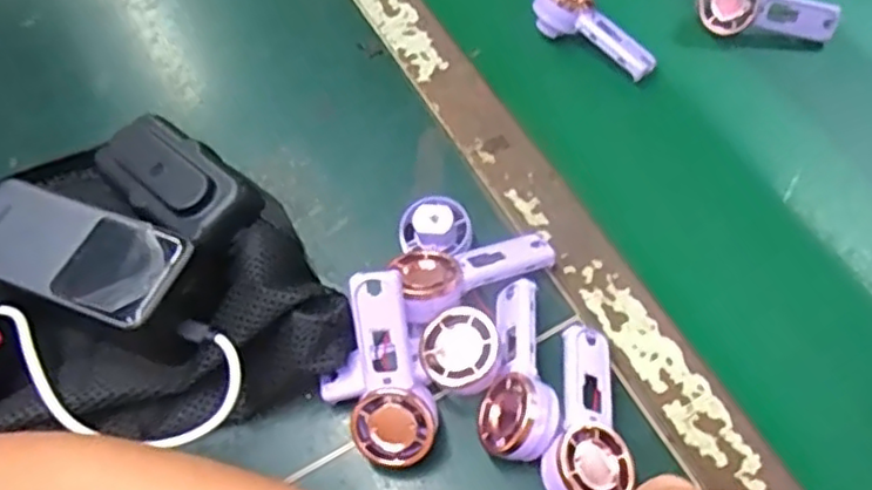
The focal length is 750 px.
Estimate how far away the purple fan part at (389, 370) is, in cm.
36.8
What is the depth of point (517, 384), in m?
0.37
